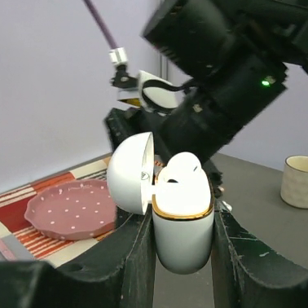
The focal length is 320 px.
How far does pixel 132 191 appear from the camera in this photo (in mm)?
107

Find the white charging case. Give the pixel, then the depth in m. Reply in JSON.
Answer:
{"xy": [183, 235], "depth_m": 0.104}

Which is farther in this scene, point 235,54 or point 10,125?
point 10,125

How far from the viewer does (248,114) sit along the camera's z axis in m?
0.257

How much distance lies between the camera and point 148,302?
10.6 cm

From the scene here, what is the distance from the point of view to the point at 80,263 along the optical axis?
0.257ft

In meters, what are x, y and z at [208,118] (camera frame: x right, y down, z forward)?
(0.045, -0.029, 0.264)

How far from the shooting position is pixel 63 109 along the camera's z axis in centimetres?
81.7

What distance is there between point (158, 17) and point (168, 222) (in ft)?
0.565

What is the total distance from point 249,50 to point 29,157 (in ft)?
2.164

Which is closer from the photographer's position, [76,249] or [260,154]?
[76,249]

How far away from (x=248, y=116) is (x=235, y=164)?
60.2 centimetres

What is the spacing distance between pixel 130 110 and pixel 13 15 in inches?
20.39

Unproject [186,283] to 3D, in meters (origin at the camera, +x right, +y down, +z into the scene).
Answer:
(0.048, 0.189, 0.456)

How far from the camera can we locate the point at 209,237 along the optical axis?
0.109 meters

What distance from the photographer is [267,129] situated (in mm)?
859

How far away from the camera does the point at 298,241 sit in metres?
0.534

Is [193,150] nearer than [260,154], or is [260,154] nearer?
[193,150]
